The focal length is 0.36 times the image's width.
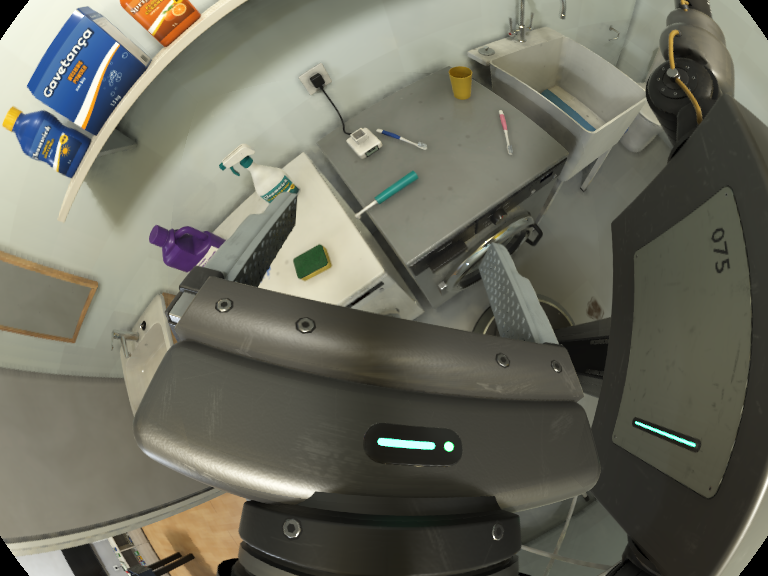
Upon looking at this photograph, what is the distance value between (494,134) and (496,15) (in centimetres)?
64.0

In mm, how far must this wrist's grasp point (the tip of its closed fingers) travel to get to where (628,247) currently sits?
307

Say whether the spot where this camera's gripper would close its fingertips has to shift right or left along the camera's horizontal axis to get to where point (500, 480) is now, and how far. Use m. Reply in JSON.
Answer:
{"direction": "right", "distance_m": 0.017}

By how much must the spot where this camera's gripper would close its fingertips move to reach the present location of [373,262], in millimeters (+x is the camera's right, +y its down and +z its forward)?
(-32, -33, 545)

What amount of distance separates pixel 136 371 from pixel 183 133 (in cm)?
129.6

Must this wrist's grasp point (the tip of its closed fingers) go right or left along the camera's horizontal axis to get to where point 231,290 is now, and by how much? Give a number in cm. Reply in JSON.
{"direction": "left", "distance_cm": 4.4}

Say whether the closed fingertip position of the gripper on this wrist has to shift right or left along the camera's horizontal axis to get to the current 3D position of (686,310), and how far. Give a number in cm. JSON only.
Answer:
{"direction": "right", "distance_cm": 24.4}

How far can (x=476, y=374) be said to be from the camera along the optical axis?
0.200 ft

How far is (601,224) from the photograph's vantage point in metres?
1.29

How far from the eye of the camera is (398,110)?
2.588 feet

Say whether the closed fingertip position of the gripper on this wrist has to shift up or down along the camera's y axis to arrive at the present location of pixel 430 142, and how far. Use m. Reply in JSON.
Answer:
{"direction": "up", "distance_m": 0.398}

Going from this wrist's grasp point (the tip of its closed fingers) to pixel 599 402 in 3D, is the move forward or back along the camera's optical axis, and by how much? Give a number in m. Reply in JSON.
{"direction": "forward", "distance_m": 0.099}

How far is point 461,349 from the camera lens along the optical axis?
66 mm

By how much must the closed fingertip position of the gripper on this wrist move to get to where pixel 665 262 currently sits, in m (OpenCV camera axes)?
(0.262, 0.007, 0.014)

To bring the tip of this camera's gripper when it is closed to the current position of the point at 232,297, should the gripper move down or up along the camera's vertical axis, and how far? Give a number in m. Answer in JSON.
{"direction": "down", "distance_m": 0.034}

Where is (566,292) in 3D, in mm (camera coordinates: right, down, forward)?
(1005, 25, 1288)

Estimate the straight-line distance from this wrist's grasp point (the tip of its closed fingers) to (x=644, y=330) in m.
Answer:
0.27

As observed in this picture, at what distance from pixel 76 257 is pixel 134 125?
559 millimetres

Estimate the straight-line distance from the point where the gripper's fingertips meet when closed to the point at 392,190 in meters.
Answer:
0.59

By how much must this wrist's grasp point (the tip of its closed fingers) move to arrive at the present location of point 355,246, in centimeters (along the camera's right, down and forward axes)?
(-8.1, -7.8, 56.8)
